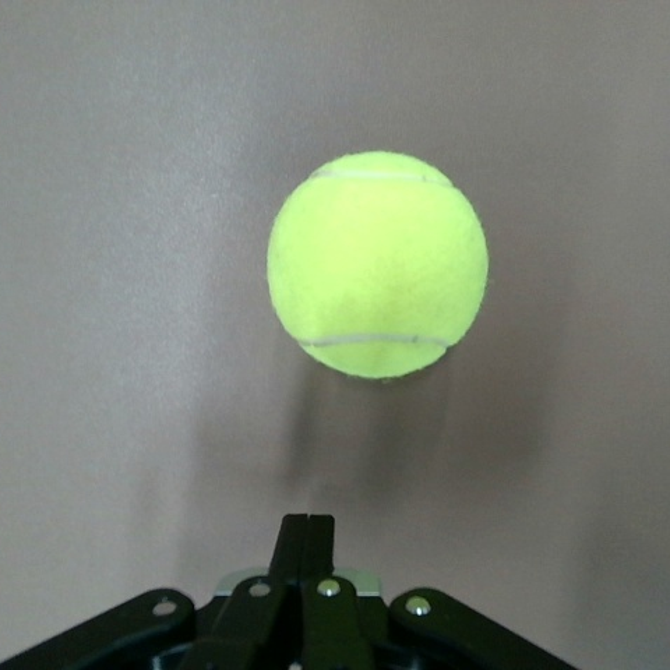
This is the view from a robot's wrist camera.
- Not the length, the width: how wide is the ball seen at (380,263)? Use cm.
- 6.0 cm.
